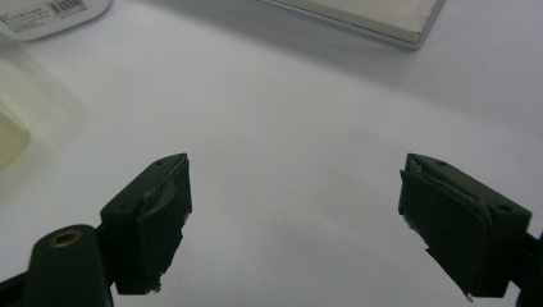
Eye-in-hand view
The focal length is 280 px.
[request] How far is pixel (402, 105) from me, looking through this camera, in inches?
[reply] 7.5 in
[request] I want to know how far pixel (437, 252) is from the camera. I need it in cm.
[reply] 8.0 cm
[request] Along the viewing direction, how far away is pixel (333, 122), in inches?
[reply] 7.5 in
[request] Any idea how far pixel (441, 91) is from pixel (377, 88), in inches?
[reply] 1.7 in
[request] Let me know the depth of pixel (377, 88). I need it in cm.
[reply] 19.9 cm
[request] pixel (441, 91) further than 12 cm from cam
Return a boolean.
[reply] True
